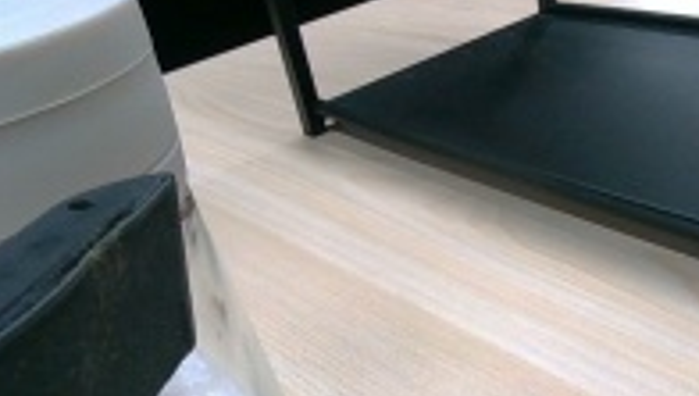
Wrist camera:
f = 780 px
Prompt: Of pixel <629, 69> and pixel <468, 255>, which lies nearer to the camera?
Response: pixel <468, 255>

Prompt: Estimate the real-world distance between pixel <476, 340> and pixel <600, 358>.
Response: 4.3 cm

Prompt: How far is pixel <151, 115> from where the picture was taken?
Response: 13.2 cm

Prompt: Determine whether pixel <600, 358> is positioned at a distance of less than 10 cm from the camera. Write 1 for yes and 0 for no.
Response: 0

Prompt: Estimate how far pixel <629, 69> lies from pixel <26, 87> in the physical scene.
Response: 35.6 cm

Prompt: I want to know how far pixel <615, 212> is from the camera.
Response: 28.8 cm

Prompt: What's the straight distance from pixel <151, 115> over to pixel <468, 255>?
Response: 19.5 cm

Prompt: Compared with pixel <26, 87>, is pixel <476, 340> closer to the camera? Write 1 for yes and 0 for no.
Response: 0

